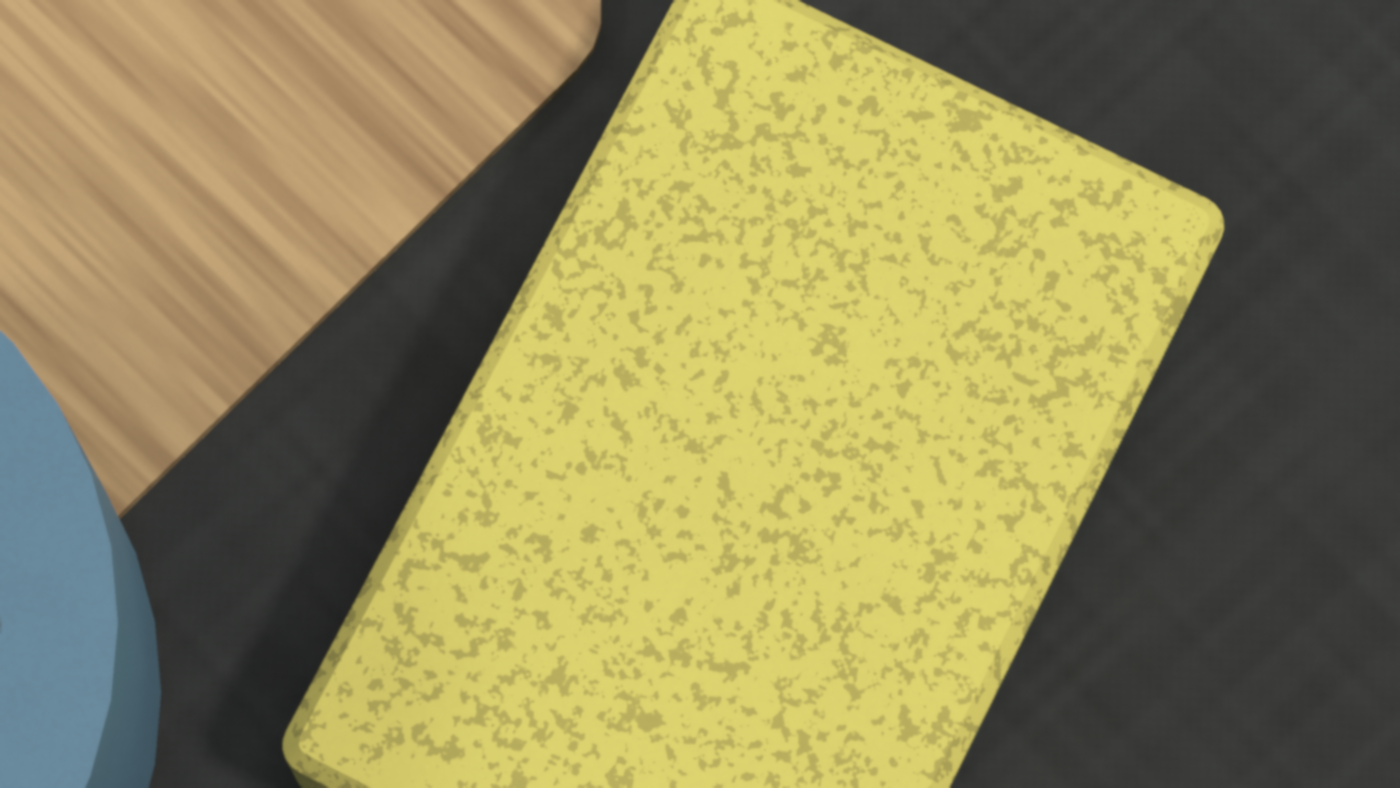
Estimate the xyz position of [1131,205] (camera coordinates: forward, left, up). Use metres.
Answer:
(0.557, -0.052, 0.023)

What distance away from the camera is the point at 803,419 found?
0.550m

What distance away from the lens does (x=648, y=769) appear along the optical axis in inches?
21.28

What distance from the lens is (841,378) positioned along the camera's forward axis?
0.552 meters

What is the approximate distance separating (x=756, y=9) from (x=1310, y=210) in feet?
0.257

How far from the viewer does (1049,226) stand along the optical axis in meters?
0.556

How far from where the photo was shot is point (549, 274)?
554 mm

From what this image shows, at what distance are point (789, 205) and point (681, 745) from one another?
0.220 ft

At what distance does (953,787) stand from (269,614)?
8.7cm

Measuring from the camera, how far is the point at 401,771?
540 millimetres

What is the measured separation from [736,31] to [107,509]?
9.7 cm

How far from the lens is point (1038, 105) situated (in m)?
0.589

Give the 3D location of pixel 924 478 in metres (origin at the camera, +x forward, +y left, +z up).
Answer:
(0.549, -0.027, -0.010)

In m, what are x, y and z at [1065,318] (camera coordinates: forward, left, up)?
(0.554, -0.044, 0.009)

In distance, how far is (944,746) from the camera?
0.542 m

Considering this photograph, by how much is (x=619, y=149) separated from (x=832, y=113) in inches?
1.03

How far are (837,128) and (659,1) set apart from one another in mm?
43

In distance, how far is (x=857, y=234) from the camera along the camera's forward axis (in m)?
0.556
